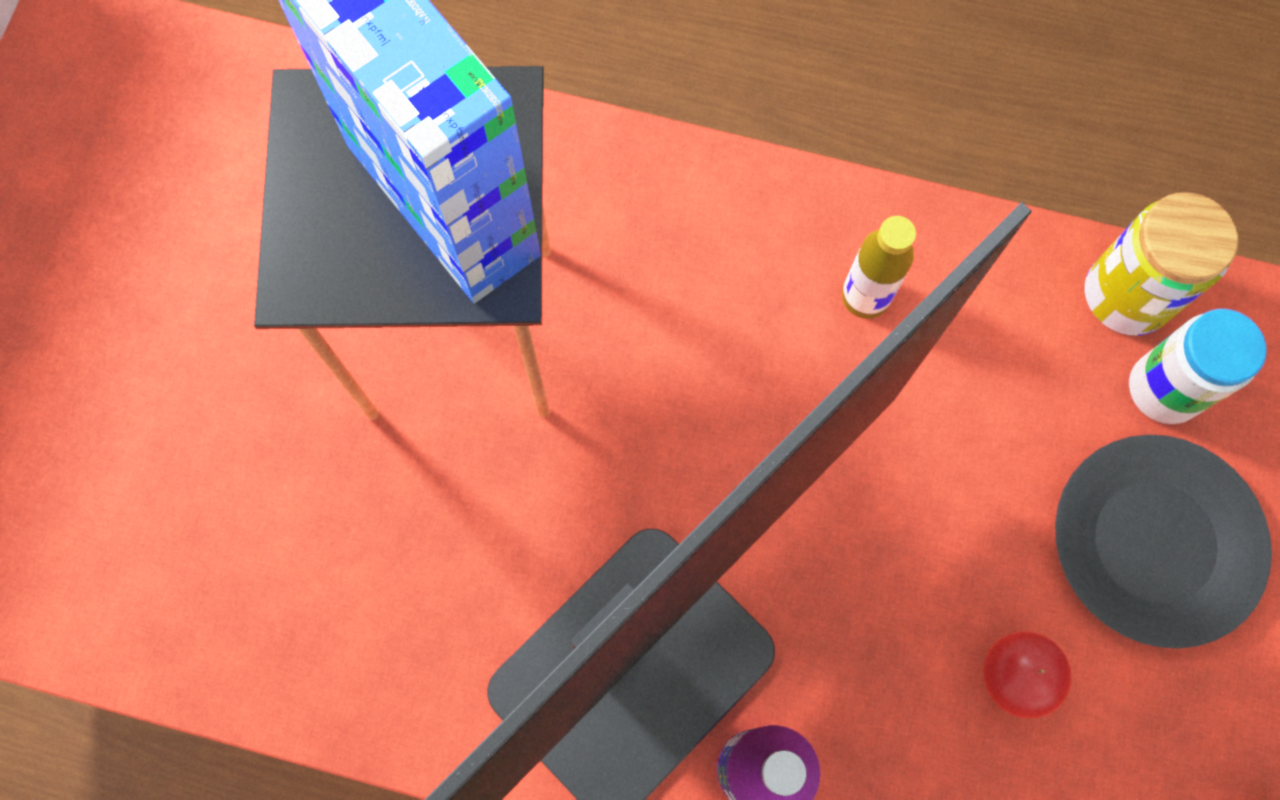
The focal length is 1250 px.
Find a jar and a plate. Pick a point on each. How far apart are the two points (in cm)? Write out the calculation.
Jar: at (1198, 366), depth ~ 105.4 cm
Plate: at (1163, 541), depth ~ 114.1 cm
Offset across the image ~ 15.7 cm
Depth offset = 114.1 - 105.4 = 8.7 cm
Straight-line distance = sqrt(offset across the image**2 + depth offset**2) = sqrt(15.7**2 + 8.7**2) = 17.9 cm
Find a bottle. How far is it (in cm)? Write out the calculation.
Position in the image: (879, 268)
Edges: (857, 255), (904, 278)
Apparent size = sqrt((904 - 857)**2 + (278 - 255)**2) = 52 px
Real size ~ 4.5 cm
Depth = focal length * real size / apparent size = 1250 * 4.5 / 52 = 108.2 cm
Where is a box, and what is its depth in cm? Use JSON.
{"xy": [426, 129], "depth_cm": 66.8}
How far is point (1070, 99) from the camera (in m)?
2.19
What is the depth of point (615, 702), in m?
1.09
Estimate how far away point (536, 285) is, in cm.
88.2
